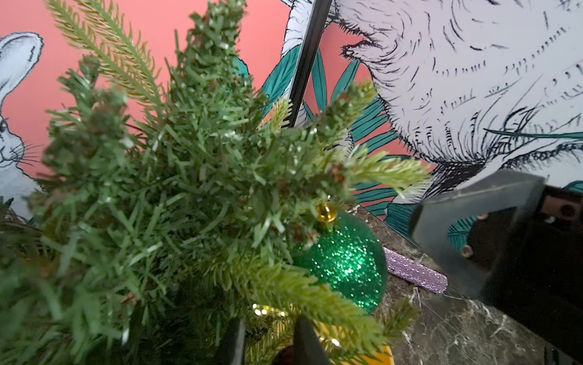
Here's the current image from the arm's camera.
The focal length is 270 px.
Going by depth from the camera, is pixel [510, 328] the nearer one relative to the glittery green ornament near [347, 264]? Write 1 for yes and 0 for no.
0
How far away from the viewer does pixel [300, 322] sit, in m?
0.090 m
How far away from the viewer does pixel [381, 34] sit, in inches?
25.3 in
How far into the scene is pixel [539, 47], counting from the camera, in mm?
497 mm
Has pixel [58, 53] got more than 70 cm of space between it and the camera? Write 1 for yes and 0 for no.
0
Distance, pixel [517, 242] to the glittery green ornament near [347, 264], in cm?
8.8 cm
